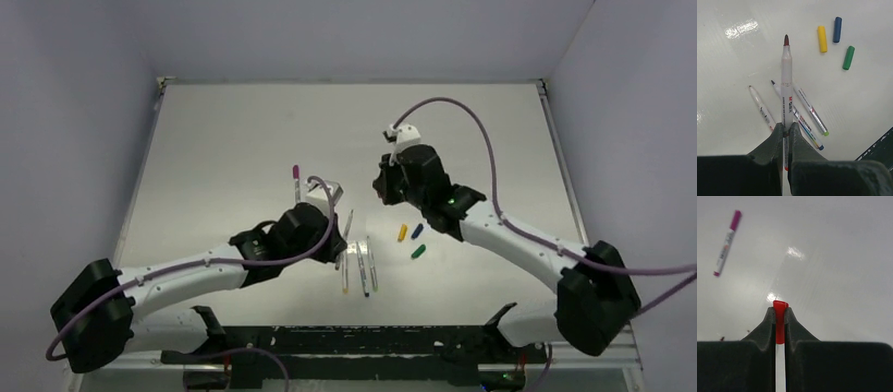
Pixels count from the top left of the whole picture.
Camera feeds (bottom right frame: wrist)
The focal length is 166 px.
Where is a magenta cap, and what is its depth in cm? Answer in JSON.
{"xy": [735, 220], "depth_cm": 33.1}
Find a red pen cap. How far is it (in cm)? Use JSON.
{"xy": [779, 320], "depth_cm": 12.1}
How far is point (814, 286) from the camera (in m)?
0.287
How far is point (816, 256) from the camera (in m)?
0.292
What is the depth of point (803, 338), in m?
0.081
